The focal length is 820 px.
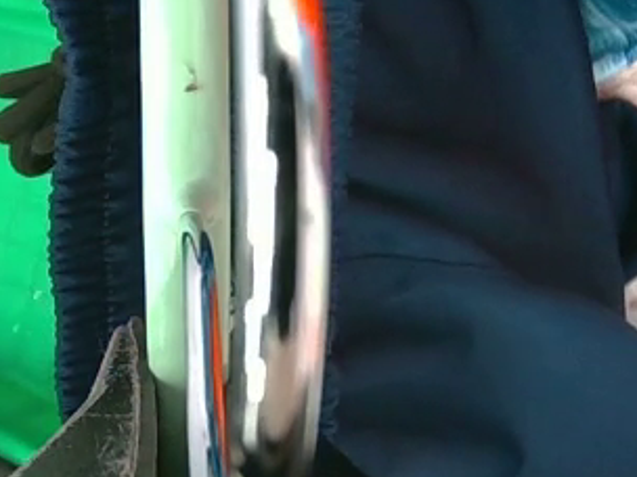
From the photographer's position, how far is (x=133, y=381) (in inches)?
4.20

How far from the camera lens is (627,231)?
0.375 meters

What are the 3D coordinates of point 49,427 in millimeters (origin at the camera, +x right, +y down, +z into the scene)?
(-154, 109, 453)

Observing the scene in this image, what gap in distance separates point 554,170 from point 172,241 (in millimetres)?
224

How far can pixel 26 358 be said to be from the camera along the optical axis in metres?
0.495

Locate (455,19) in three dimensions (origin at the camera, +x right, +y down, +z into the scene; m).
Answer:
(0.045, -0.073, 0.280)

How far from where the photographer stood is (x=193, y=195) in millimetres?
91

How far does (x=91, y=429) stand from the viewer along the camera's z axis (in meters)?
0.094

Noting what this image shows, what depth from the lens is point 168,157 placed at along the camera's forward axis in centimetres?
9.3

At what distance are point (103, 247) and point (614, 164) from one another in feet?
0.932

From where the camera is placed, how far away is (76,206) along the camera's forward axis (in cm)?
14.0

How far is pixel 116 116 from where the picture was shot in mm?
134

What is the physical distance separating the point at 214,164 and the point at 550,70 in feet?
0.712

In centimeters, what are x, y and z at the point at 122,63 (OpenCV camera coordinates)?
(-3.2, -2.9, 13.1)

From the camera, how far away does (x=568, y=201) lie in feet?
0.982
